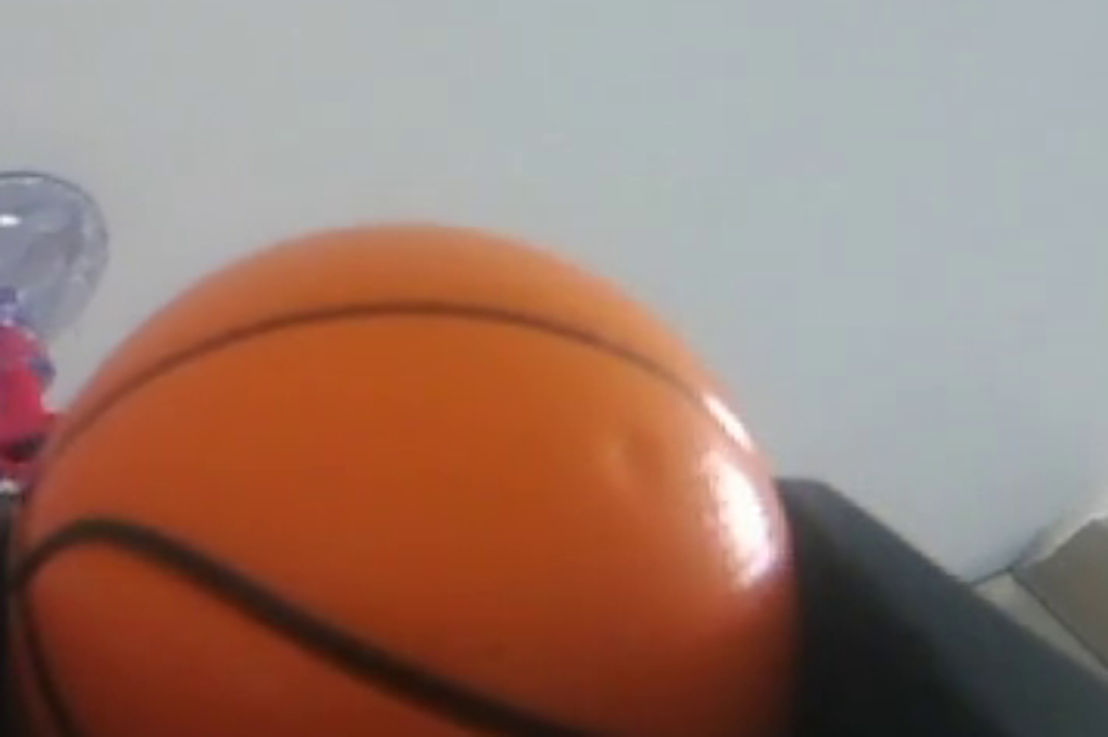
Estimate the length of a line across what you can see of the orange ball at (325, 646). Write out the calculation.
Actual span: about 5.2 cm
Opposite edges: (14, 646), (792, 646)
Span in pixels = 792 - 14 = 778 px
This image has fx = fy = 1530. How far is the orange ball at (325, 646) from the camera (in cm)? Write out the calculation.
Depth = focal length * actual span / span in pixels = 1530 * 5.2 / 778 = 10.2 cm
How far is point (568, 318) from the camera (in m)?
0.109
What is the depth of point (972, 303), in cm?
42.8
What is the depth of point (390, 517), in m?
0.096
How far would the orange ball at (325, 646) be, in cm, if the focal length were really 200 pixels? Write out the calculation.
Depth = focal length * actual span / span in pixels = 200 * 5.2 / 778 = 1.3 cm
